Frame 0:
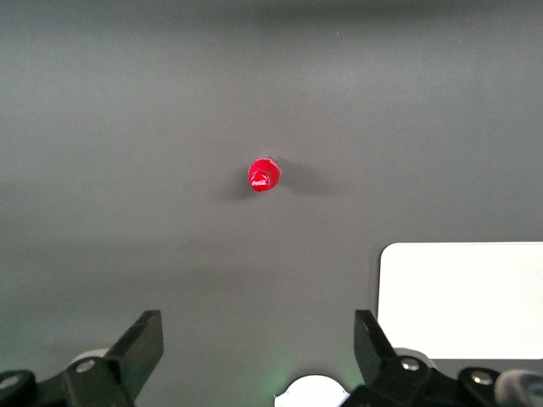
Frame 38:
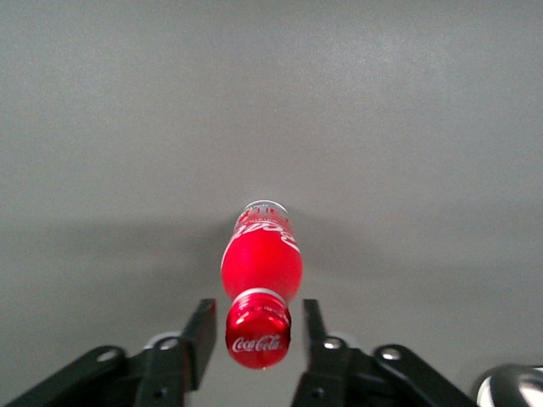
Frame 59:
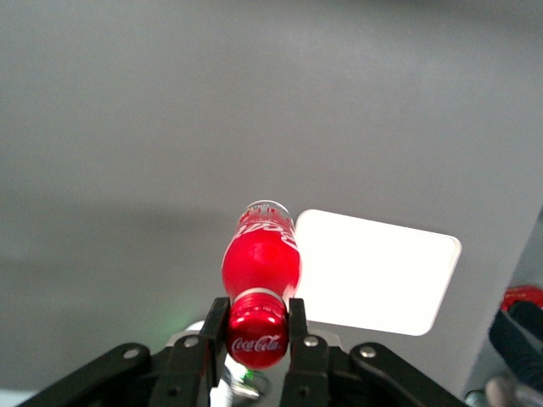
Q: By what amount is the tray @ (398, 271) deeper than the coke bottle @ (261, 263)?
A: 22.6 in.
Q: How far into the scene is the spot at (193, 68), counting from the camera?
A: 24.0 in.
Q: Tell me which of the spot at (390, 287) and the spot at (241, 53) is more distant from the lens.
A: The spot at (390, 287).
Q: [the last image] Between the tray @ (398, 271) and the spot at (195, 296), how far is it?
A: 18.5 in.
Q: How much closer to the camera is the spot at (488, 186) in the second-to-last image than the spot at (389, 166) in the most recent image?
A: 14.6 in.
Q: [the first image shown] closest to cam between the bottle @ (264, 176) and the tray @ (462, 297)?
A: The bottle.
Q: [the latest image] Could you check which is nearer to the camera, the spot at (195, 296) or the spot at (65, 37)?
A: The spot at (65, 37).
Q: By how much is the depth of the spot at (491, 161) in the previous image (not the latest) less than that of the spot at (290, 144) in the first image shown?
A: 12.5 in.
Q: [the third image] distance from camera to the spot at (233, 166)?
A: 26.2 in.
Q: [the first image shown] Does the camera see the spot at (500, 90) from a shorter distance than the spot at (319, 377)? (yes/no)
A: Yes.
